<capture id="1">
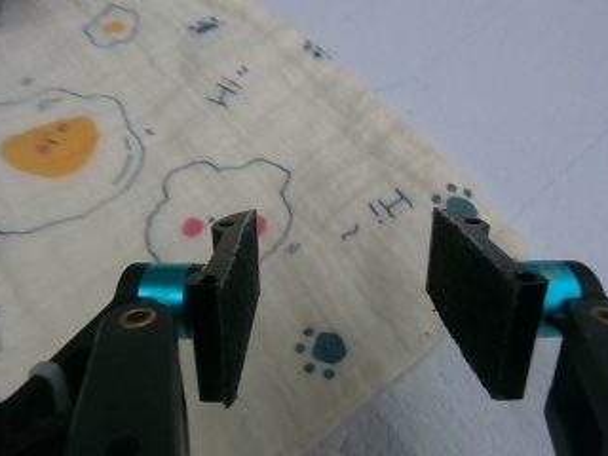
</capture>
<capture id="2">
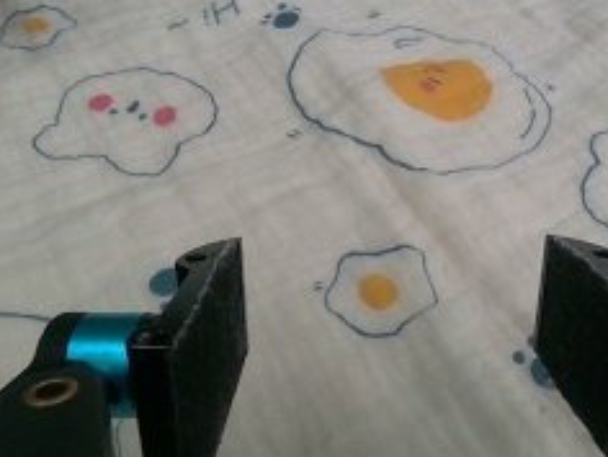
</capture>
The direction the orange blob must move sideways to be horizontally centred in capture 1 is right.
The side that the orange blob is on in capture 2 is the right.
